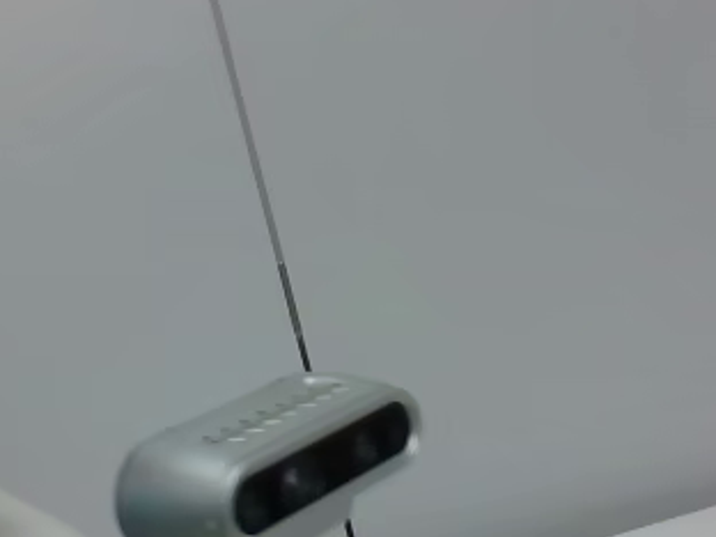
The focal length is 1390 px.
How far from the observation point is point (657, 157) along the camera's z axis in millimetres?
898

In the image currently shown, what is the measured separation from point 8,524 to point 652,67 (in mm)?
533

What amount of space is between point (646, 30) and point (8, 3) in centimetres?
39.4

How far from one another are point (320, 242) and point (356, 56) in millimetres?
117

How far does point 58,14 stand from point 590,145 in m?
0.339

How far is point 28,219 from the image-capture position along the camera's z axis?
0.826m

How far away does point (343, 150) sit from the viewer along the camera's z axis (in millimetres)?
861

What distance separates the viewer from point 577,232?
892 millimetres

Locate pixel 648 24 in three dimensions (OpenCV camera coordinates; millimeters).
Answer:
(184, -155, 891)

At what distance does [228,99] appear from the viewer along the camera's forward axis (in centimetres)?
84.4

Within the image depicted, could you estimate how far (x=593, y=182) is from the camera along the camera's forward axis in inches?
35.10

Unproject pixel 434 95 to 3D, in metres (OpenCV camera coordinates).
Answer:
(0.048, -0.108, 0.870)

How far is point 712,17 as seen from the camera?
2.944ft

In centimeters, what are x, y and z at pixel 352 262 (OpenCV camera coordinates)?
(-0.4, -0.4, 86.5)

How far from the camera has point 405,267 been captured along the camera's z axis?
872 millimetres

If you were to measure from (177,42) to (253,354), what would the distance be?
19.5 centimetres

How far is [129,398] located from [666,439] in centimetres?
34.8

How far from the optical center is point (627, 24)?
2.916 feet
